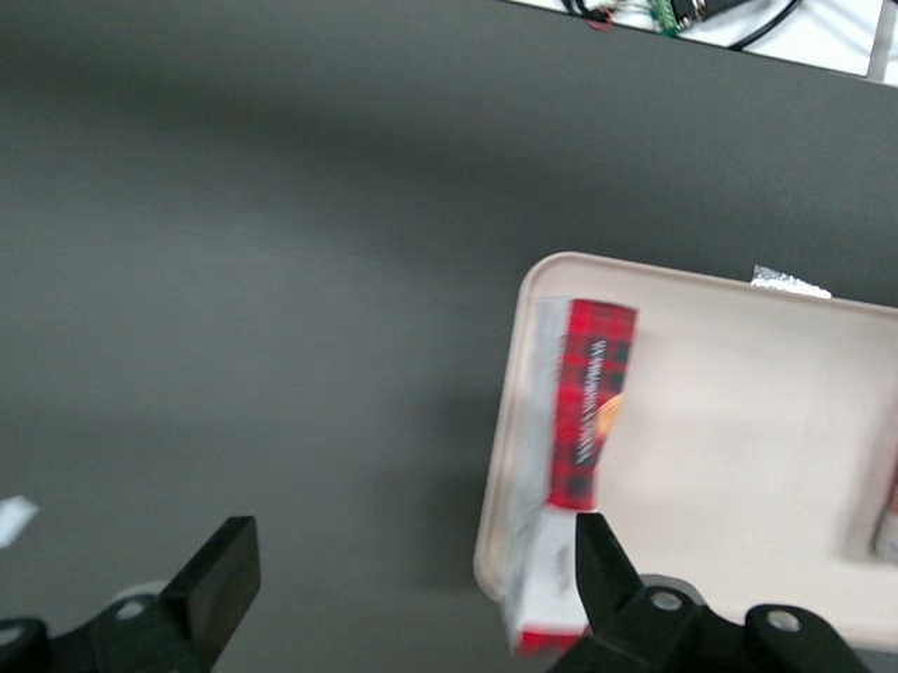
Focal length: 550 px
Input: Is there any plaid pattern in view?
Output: Yes, there is a red and black plaid pattern on a package.
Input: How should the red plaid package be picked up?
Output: Grip it gently across its narrow sides so it doesn't get crushed.
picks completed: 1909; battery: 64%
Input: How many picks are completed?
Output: 1909 picks
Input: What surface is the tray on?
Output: A plain dark grey surface
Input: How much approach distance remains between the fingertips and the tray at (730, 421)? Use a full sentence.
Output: The tray at (730, 421) lies ahead of the gripper tips, along the gripper axis, by 25.7 cm.
